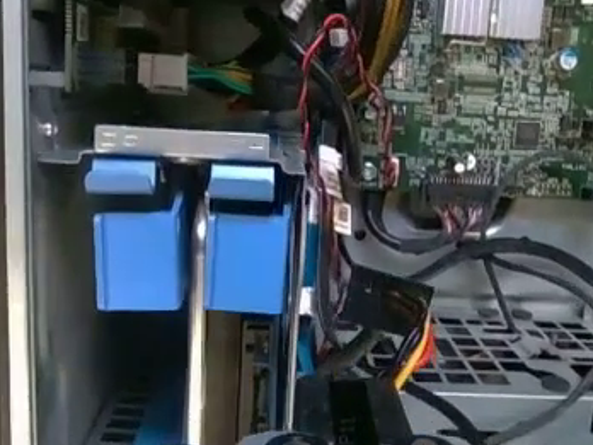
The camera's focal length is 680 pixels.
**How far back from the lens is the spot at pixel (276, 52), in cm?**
Roughly 29.0 cm.

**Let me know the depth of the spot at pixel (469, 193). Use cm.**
That's 30.9 cm.

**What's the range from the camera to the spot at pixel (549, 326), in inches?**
12.9 in from the camera.

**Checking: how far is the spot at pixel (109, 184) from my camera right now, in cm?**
Its depth is about 16.6 cm.

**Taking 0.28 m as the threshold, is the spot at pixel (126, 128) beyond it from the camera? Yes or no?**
No

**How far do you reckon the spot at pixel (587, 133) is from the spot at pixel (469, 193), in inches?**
Just about 2.4 in.

